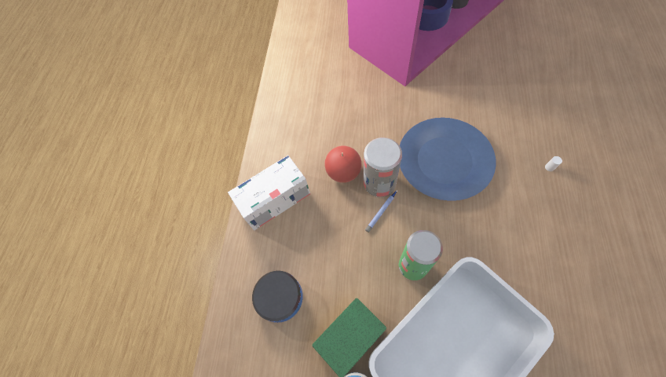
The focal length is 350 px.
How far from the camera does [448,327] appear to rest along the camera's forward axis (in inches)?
23.58

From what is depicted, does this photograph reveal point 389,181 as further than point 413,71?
No

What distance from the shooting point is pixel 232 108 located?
1.746 metres

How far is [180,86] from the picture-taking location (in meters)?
1.832

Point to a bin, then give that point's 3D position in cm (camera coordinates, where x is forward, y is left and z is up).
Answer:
(466,330), at (59.6, -22.3, -23.8)

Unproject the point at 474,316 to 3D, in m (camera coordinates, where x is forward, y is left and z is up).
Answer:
(0.604, -0.241, -0.217)

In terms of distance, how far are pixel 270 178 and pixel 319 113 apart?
0.226 m

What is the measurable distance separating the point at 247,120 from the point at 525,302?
4.744ft

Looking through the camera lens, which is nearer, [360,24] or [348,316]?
[348,316]

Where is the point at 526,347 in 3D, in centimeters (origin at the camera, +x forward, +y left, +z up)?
(57.9, -31.6, -25.9)

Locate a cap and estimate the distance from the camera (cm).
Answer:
[553,163], 68.7 cm

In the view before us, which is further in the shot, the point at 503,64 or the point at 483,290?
the point at 503,64

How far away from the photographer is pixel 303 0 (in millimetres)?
972

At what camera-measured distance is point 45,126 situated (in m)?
1.781

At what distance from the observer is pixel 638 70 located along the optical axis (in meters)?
0.798

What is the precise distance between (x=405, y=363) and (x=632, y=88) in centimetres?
76.5

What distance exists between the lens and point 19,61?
6.530 ft

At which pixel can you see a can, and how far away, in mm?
(381, 166), 603 mm

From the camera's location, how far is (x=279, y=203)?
26.61 inches

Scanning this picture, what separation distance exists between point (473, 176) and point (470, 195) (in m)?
0.050
